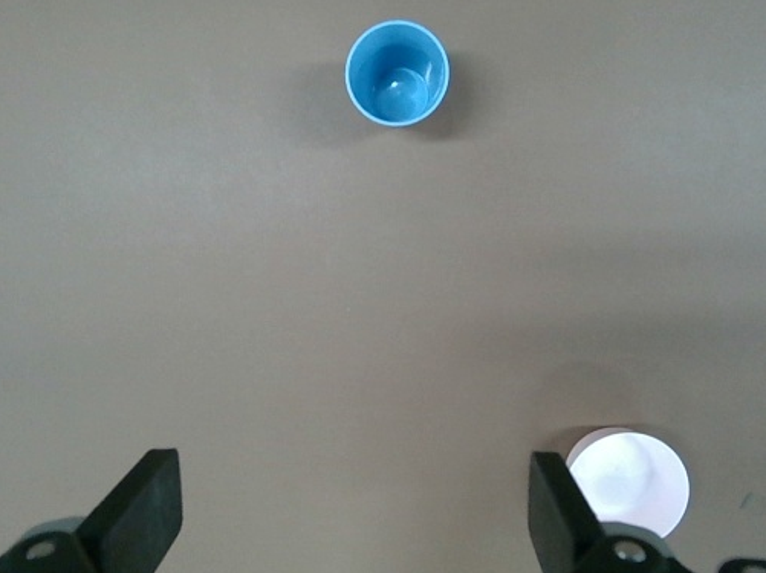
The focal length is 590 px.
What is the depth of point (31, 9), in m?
0.577
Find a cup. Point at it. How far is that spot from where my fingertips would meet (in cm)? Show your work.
Where the fingertips would meet: pixel (354, 487), depth ≈ 16.4 cm
Cup: pixel (398, 69), depth ≈ 56.4 cm
Ahead = object depth - fingertip depth = 56.4 - 16.4 = 40.0 cm
Right of the fingertips ≈ 1.7 cm
Down from the fingertips ≈ -24.7 cm
Straight-line distance = √(ahead² + right² + down²) = √(40.0² + 1.7² + (-24.7)²) = 47.0 cm
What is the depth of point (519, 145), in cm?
57.1
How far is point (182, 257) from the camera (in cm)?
59.3
